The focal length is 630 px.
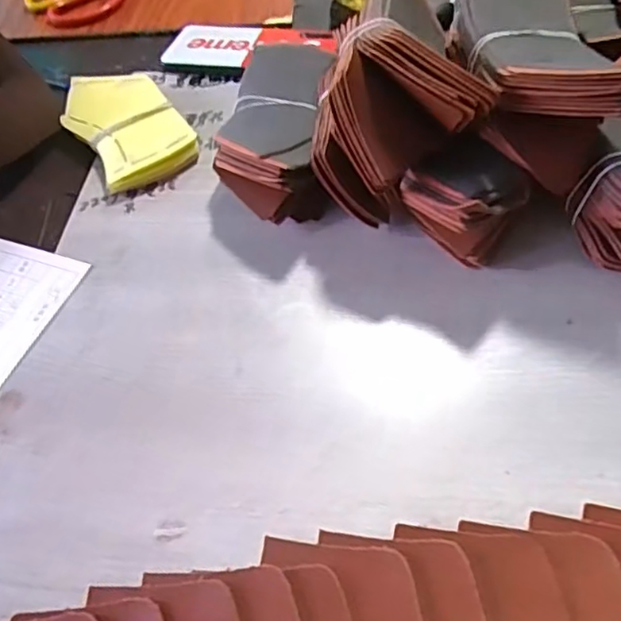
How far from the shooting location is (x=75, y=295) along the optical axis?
0.434 meters

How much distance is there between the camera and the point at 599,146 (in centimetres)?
38.8

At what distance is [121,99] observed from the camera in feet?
1.763

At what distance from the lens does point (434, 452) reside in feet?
1.136

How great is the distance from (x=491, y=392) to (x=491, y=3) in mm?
250

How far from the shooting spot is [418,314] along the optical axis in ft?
1.320

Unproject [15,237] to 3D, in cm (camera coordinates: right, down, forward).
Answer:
(-21.8, -5.5, 47.3)

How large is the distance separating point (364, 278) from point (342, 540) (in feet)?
0.559

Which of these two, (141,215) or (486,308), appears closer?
(486,308)

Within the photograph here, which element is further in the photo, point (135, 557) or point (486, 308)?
point (486, 308)

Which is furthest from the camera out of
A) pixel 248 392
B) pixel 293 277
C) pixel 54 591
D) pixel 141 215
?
pixel 141 215

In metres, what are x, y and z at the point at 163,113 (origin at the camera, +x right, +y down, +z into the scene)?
(-0.119, -0.159, 0.509)

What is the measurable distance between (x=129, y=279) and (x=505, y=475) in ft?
0.890

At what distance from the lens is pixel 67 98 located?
1.785 ft

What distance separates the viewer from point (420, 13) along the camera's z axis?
434mm

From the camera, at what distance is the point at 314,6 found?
0.647 m

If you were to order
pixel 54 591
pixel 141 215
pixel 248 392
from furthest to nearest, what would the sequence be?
pixel 141 215 → pixel 248 392 → pixel 54 591

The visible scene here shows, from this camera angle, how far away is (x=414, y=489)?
334 millimetres

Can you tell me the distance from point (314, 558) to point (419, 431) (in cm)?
8.9

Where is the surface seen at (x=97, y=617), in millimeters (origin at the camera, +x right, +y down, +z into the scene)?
(-100, 145, 309)

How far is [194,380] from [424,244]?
0.583 ft

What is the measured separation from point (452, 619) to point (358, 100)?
10.77 inches
